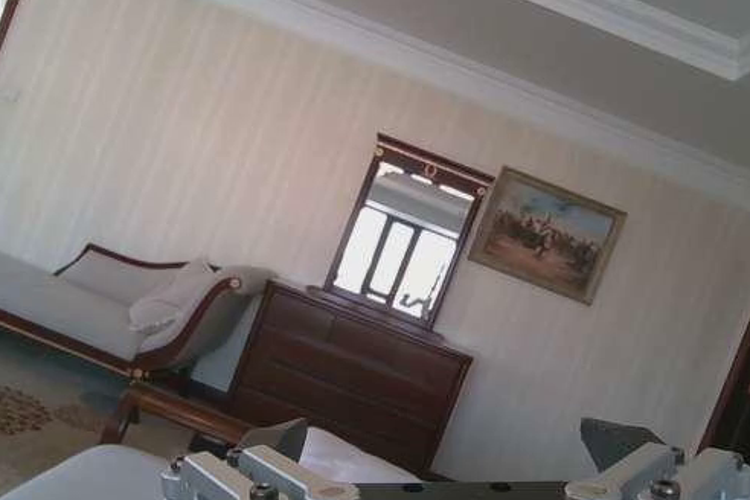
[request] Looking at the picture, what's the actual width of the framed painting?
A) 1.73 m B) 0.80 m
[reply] B) 0.80 m
